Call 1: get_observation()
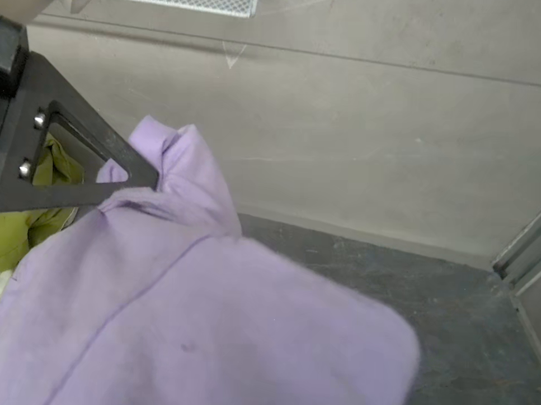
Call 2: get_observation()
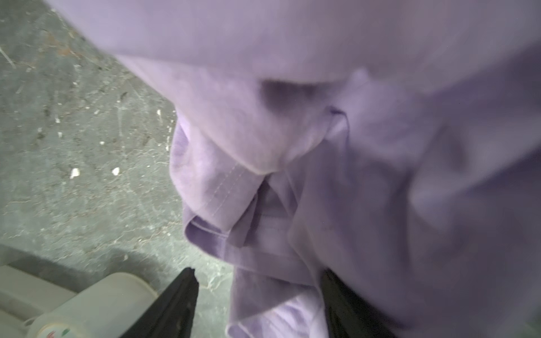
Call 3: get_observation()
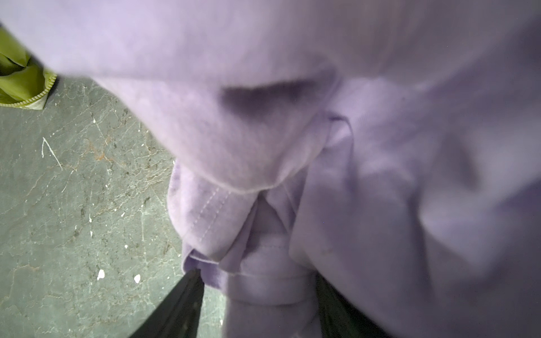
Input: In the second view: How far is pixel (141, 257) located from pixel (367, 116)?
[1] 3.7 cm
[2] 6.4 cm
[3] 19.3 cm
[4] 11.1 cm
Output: [3]
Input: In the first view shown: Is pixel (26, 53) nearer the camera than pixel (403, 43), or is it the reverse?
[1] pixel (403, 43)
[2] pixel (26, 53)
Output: [2]
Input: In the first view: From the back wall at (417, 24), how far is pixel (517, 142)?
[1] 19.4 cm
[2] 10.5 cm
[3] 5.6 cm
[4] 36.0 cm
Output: [1]
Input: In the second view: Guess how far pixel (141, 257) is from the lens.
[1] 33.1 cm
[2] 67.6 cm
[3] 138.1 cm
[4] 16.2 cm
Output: [4]
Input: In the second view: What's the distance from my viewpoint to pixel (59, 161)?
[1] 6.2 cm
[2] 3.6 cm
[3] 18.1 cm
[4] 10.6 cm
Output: [3]
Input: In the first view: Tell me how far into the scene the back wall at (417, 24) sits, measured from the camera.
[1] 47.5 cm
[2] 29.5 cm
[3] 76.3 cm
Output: [1]
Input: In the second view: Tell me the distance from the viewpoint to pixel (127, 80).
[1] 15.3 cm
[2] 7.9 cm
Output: [1]
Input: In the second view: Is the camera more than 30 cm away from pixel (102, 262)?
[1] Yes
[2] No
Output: [2]
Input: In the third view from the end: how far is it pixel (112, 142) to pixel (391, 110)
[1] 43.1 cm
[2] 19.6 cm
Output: [1]
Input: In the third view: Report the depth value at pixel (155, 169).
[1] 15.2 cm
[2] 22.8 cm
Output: [1]
